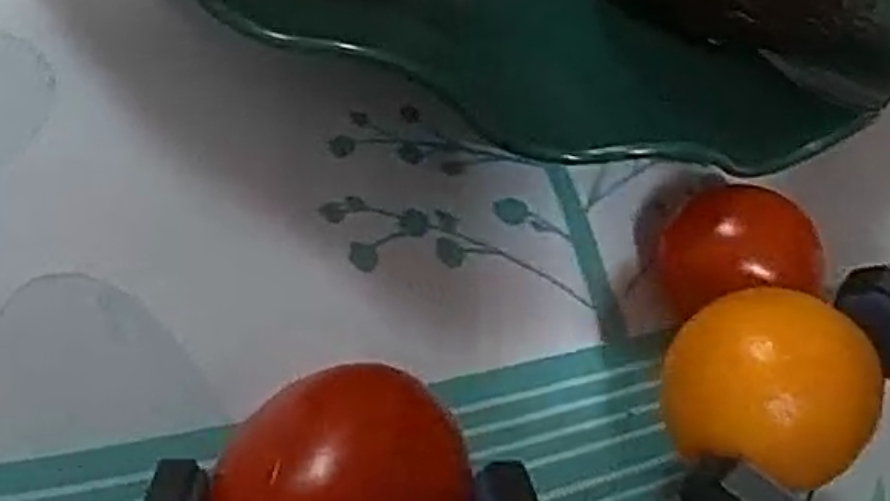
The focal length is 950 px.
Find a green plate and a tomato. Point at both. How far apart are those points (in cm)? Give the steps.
Green plate: pixel (471, 14), depth ≈ 16.1 cm
Tomato: pixel (340, 497), depth ≈ 10.6 cm
Gap in the image plane ≈ 7.4 cm
Depth gap = 16.1 - 10.6 = 5.5 cm
Distance = sqrt(gap in the image plane^2 + depth gap^2) = sqrt(7.4^2 + 5.5^2) = 9.2 cm
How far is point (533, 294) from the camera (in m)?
0.15
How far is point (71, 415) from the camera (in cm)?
12.7
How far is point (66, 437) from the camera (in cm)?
12.5
